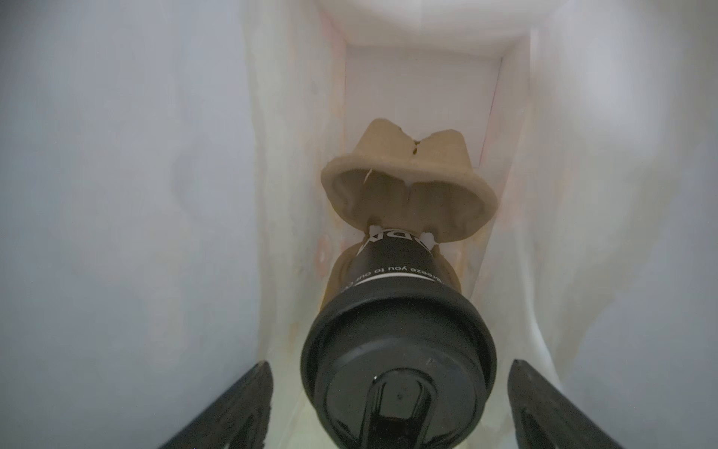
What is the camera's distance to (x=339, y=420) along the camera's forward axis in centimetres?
8.0

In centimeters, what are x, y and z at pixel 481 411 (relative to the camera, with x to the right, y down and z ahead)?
(3.2, 5.2, 7.9)

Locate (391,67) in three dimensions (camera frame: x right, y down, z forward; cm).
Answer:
(0.8, -11.1, 17.7)

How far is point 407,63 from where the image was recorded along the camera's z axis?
0.176m

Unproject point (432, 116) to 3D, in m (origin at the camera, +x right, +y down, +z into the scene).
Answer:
(0.039, -0.083, 0.187)

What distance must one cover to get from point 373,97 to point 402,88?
0.073ft

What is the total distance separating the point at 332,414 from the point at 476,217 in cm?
10.8

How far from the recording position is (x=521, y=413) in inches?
3.27

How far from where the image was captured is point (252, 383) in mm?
79

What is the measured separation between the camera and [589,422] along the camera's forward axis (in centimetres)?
6.4

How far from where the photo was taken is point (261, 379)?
0.278 ft

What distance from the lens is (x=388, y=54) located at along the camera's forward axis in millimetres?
174

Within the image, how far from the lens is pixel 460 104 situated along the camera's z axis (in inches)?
7.24

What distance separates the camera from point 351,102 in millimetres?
187
